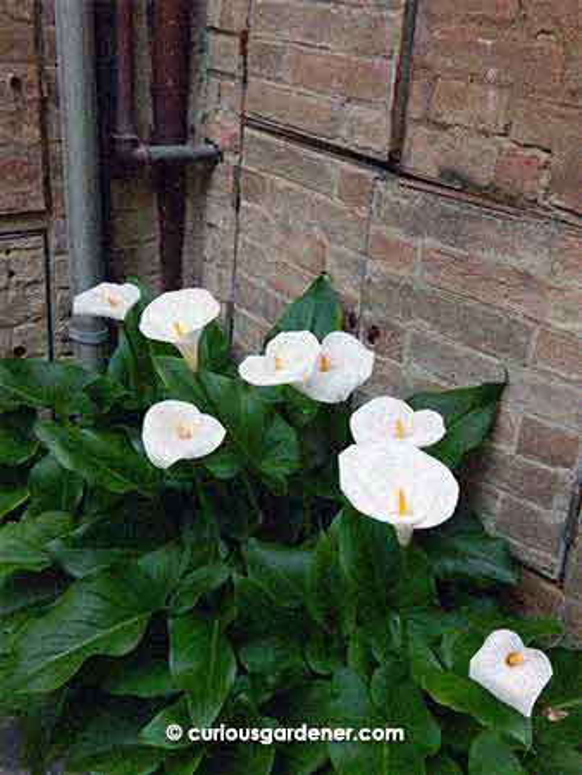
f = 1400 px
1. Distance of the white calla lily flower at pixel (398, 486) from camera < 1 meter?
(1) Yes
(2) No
(2) No
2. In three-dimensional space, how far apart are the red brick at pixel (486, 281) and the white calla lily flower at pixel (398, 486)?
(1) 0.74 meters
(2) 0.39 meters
(2) 0.39 meters
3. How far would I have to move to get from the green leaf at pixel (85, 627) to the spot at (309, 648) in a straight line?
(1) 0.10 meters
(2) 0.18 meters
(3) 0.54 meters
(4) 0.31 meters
(4) 0.31 meters
